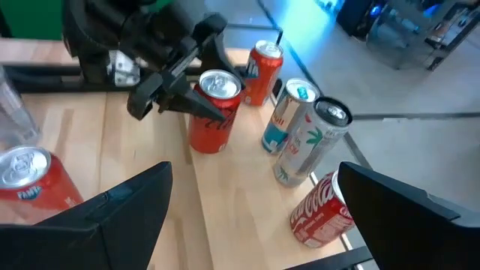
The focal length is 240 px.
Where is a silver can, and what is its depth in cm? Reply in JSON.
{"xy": [325, 122], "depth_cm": 29.6}
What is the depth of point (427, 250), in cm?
6.4
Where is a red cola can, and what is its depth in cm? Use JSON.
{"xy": [219, 86], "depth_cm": 31.7}
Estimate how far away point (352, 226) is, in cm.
27.8
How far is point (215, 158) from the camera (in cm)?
41.3
